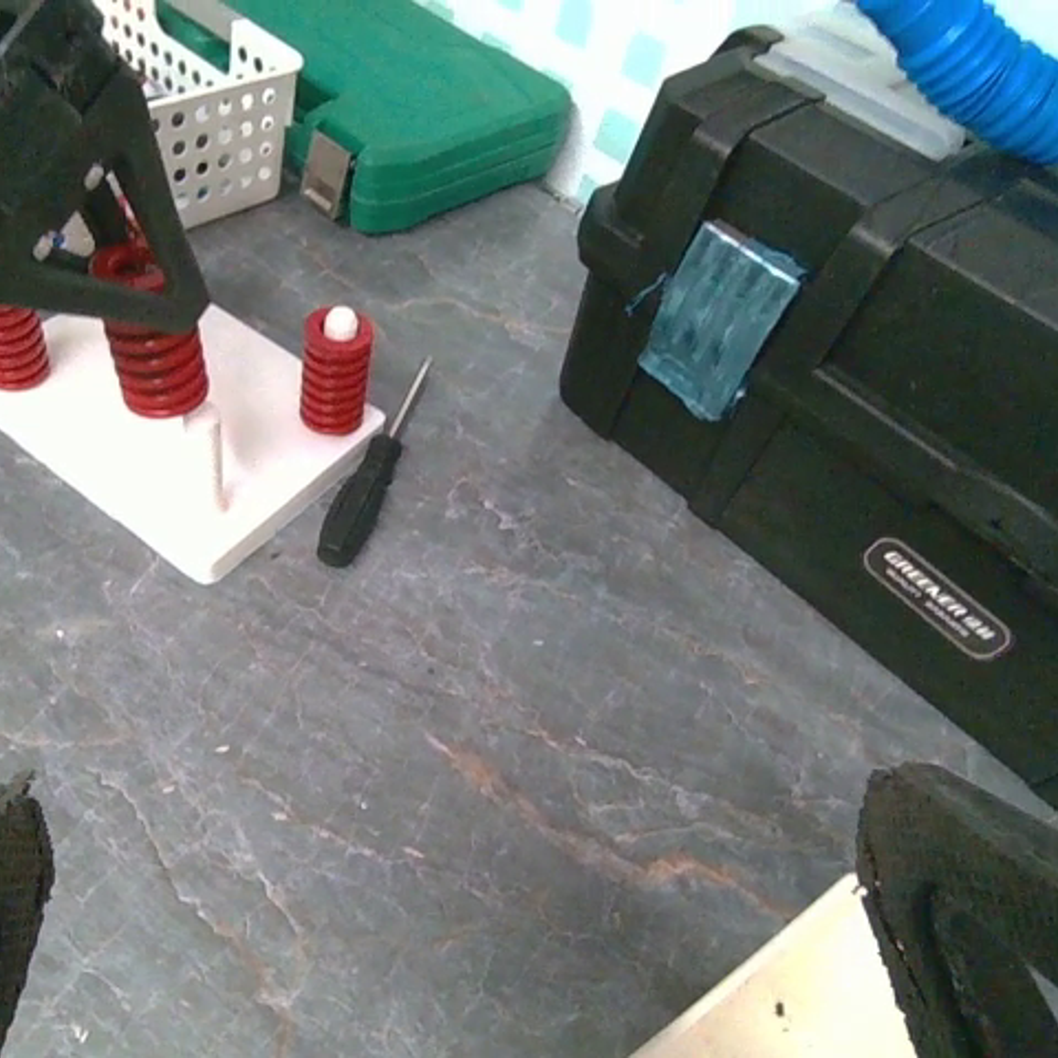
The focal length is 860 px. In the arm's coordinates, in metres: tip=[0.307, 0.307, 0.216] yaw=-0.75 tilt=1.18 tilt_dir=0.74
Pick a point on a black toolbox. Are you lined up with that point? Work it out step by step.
Black toolbox: at (869, 441)
Spot straight below the gripper: below the image
Gap right in the image ≈ 0.179 m
Gap up in the image ≈ 0.190 m
Image right, in the arm's axes = (cos(yaw), sin(yaw)) = (cos(-0.75), sin(-0.75)) = (0.732, -0.682)
Image up, in the arm's axes = (-sin(yaw), cos(yaw)) = (0.682, 0.732)
Move = gap right × image right + gap up × image up = 0.179 × (0.732, -0.682) + 0.190 × (0.682, 0.732) = (0.261, 0.017) m
Goal = tip + move = (0.307, 0.307) + (0.261, 0.017) = (0.568, 0.324) m
Length of the move = √(0.261² + 0.017²) = 0.262 m
Lined up (within 0.02 m)? 0.262 ≥ 0.02, so no
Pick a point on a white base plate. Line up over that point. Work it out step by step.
White base plate: at (144, 488)
Spot straight below the gripper: below the image
Gap right in the image ≈ -0.087 m
Gap up in the image ≈ 0.205 m
Image right, in the arm's axes = (cos(yaw), sin(yaw)) = (cos(-0.75), sin(-0.75)) = (0.732, -0.682)
Image up, in the arm's axes = (-sin(yaw), cos(yaw)) = (0.682, 0.732)
Move = gap right × image right + gap up × image up = -0.087 × (0.732, -0.682) + 0.205 × (0.682, 0.732) = (0.076, 0.209) m
Goal = tip + move = (0.307, 0.307) + (0.076, 0.209) = (0.383, 0.516) m
Length of the move = √(0.076² + 0.209²) = 0.222 m
Already lined up (within 0.02 m)? 0.222 ≥ 0.02, so no
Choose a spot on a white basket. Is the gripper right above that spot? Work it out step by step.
White basket: at (197, 133)
Spot straight below the gripper: below the image
Gap right in the image ≈ -0.103 m
Gap up in the image ≈ 0.413 m
Image right, in the arm's axes = (cos(yaw), sin(yaw)) = (cos(-0.75), sin(-0.75)) = (0.732, -0.682)
Image up, in the arm's axes = (-sin(yaw), cos(yaw)) = (0.682, 0.732)
Move = gap right × image right + gap up × image up = -0.103 × (0.732, -0.682) + 0.413 × (0.682, 0.732) = (0.206, 0.373) m
Goal = tip + move = (0.307, 0.307) + (0.206, 0.373) = (0.513, 0.680) m
Length of the move = √(0.206² + 0.373²) = 0.426 m
Lined up (within 0.02 m)? 0.426 ≥ 0.02, so no
